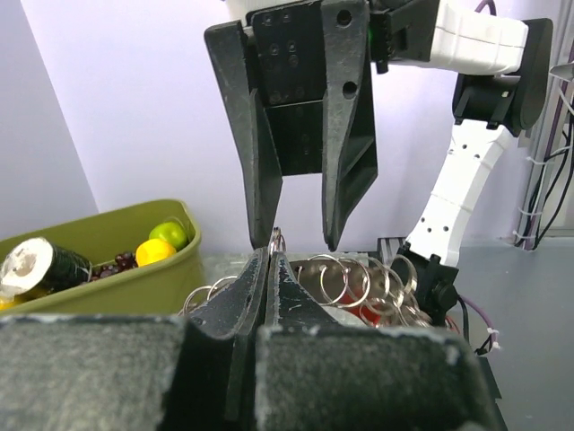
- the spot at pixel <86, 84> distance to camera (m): 0.764
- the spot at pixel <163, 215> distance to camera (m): 0.751
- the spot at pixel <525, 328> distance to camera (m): 0.542
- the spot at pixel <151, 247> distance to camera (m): 0.641
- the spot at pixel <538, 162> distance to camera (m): 0.655
